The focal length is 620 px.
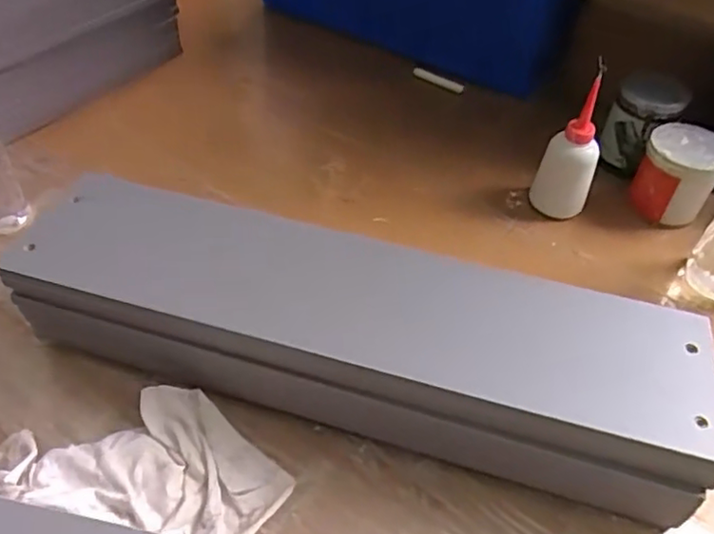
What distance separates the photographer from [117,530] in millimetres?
405

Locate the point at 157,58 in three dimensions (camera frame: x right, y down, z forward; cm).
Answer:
(-30.3, -31.7, 91.3)

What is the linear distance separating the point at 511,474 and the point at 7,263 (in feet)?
1.450

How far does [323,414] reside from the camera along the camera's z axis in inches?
20.41

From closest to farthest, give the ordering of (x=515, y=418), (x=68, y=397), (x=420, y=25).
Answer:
(x=515, y=418) → (x=68, y=397) → (x=420, y=25)

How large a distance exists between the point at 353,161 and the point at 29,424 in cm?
48.8

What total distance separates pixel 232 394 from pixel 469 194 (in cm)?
39.7

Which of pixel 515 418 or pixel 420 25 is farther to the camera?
pixel 420 25

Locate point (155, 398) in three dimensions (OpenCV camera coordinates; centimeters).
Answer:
(-16.8, 10.9, 51.1)

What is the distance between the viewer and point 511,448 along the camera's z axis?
18.25 inches

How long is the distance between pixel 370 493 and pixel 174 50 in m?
0.742

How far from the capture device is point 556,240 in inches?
27.80

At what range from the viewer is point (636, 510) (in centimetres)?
48.1

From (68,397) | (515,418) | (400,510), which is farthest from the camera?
(68,397)

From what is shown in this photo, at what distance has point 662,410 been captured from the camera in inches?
19.10

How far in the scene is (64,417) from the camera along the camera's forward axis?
52.5 centimetres

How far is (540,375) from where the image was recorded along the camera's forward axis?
1.698 feet

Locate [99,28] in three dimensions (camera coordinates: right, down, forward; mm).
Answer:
(-323, -300, 751)

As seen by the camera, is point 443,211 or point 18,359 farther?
point 443,211

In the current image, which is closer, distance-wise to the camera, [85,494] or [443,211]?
[85,494]

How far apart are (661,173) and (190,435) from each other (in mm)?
569

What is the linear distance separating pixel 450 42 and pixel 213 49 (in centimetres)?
40.9

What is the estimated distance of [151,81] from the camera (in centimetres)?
92.9
